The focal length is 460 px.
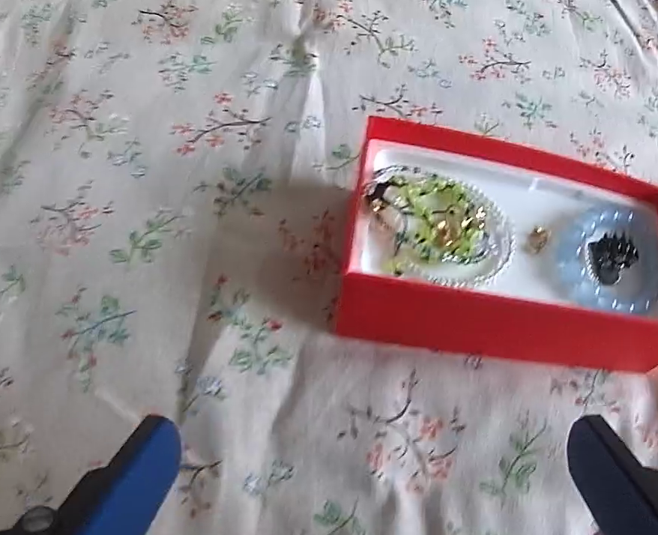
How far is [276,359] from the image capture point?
0.670 ft

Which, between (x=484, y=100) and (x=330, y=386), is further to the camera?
(x=484, y=100)

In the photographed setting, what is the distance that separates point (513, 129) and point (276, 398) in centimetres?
22.9

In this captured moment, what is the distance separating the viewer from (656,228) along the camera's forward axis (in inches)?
8.25

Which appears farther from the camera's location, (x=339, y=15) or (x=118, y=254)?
(x=339, y=15)

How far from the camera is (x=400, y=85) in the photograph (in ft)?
0.973

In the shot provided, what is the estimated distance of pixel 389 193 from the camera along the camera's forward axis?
0.201 m

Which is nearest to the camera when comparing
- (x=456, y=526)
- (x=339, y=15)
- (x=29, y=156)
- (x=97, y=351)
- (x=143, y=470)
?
(x=143, y=470)

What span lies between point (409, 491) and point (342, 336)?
3.06 inches

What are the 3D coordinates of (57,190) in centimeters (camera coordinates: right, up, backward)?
(-16.8, 4.9, -24.7)

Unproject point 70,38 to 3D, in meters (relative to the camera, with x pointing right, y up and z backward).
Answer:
(-0.232, 0.203, -0.325)

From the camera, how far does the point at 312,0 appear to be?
12.55 inches

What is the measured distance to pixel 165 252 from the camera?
0.736 feet

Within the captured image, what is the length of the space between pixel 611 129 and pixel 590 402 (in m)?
0.217

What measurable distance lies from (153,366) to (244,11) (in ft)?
0.900

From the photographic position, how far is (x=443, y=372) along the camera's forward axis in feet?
0.671

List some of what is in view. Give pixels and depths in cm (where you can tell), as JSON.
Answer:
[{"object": "red box", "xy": [510, 328], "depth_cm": 18.2}, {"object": "bed", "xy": [91, 132], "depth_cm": 26.8}, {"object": "clear dish", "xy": [495, 261]}, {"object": "pale blue bead ring", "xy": [578, 261]}]

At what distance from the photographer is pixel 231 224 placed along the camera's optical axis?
235 millimetres
